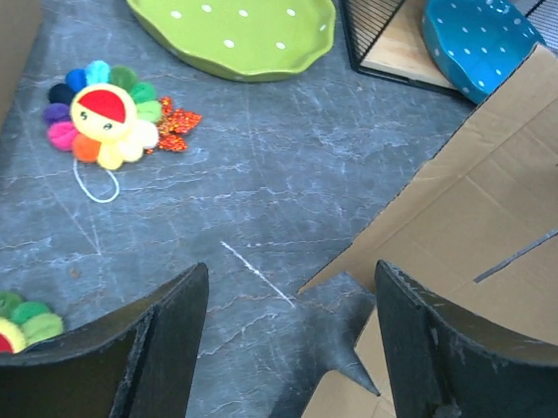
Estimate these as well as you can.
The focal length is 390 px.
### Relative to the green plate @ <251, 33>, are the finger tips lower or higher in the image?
Lower

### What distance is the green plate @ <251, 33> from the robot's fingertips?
27.1 centimeters

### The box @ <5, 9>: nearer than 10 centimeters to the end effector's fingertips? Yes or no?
No

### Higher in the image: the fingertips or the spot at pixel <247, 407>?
The fingertips

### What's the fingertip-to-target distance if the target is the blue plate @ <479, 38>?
44.9 centimeters

